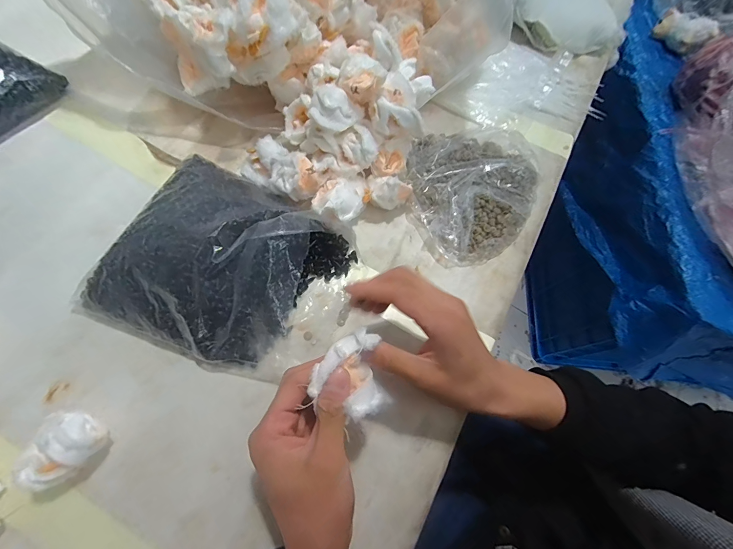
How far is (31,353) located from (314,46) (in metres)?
0.432

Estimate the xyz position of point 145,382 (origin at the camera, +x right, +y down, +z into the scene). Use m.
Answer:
(-0.212, 0.104, 0.327)

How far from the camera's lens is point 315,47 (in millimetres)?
387

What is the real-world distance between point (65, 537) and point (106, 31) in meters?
0.478

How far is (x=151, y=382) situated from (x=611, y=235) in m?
0.906

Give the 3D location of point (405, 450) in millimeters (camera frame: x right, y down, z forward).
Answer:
(36, 164, 312)

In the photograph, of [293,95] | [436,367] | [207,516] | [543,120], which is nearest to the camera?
[436,367]

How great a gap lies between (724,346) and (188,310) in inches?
39.32

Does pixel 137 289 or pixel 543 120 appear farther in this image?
pixel 543 120

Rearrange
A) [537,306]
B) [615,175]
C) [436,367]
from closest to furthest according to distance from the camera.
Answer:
[436,367] < [615,175] < [537,306]

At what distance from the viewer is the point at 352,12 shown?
386 mm

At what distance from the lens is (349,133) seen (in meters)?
0.378

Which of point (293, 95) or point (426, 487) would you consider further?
point (293, 95)

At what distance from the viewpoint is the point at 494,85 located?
0.488 meters

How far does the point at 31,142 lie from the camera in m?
0.410

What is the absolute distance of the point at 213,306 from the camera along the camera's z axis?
1.071ft

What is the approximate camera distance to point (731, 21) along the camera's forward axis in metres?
0.803

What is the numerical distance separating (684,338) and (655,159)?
37.4 cm

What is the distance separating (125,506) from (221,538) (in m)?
0.085

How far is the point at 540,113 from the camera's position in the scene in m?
0.483

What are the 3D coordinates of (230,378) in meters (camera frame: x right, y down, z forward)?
(-0.131, 0.100, 0.327)

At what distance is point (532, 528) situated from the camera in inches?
14.47

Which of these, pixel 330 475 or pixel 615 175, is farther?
pixel 615 175
